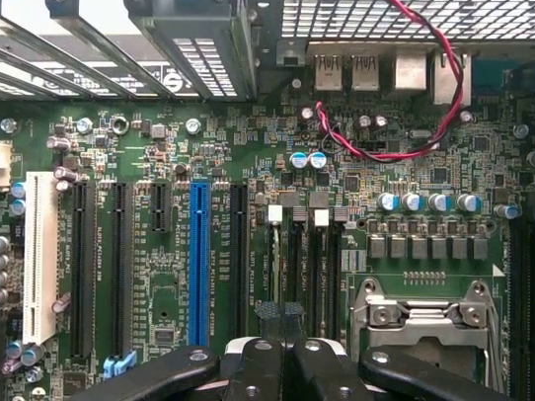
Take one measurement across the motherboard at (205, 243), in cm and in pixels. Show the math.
Actual size ≈ 26.5 cm
Edge pixels: (10, 248), (509, 237)
Apparent size = √((509 − 10)² + (248 − 237)²) = 499 px
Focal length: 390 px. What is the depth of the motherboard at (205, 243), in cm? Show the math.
Depth = focal length × actual size / apparent size = 390 × 26.5 / 499 = 20.7 cm
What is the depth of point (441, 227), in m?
0.201
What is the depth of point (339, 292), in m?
0.200
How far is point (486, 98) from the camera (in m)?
0.203
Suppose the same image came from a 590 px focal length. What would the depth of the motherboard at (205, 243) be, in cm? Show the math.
Depth = focal length × actual size / apparent size = 590 × 26.5 / 499 = 31.3 cm
